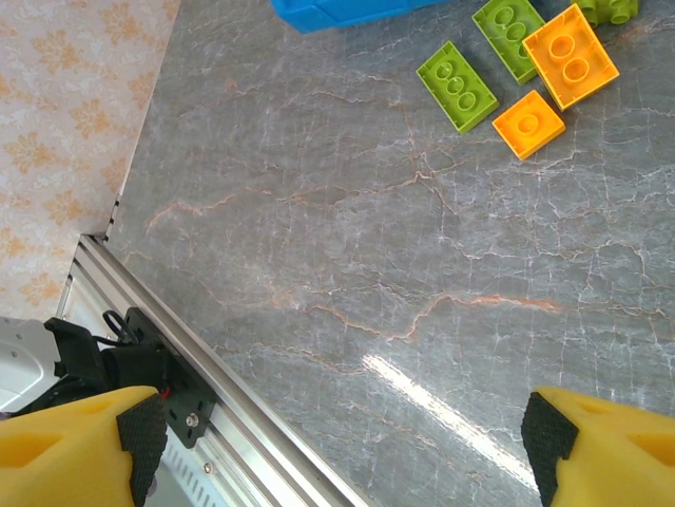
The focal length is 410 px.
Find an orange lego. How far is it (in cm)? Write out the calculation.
Pixel: (565, 52)
Edges: (548, 22), (591, 93)
Apparent span = √((591 - 548)² + (93 - 22)²) = 83 px
Real span ≈ 4.8 cm
Distance from the camera = focal length · real span / apparent span = 410 · 4.8 / 83 = 23.7 cm
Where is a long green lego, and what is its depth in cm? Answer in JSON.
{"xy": [460, 92], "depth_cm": 28.9}
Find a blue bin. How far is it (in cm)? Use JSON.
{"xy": [308, 16], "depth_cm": 34.2}
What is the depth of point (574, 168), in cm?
25.4
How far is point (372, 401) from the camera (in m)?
0.320
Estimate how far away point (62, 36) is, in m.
0.546
